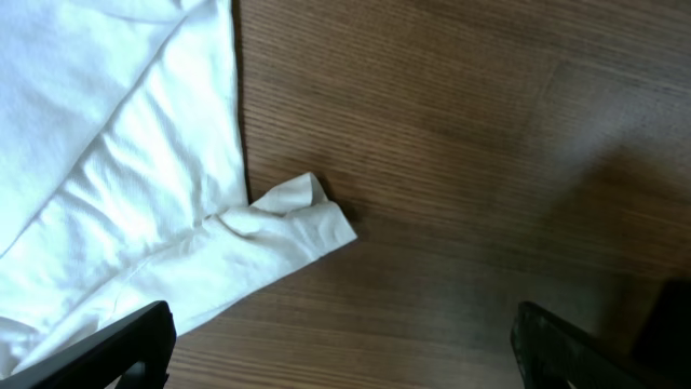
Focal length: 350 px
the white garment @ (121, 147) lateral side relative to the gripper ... Left
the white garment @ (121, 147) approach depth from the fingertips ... 0.088 meters
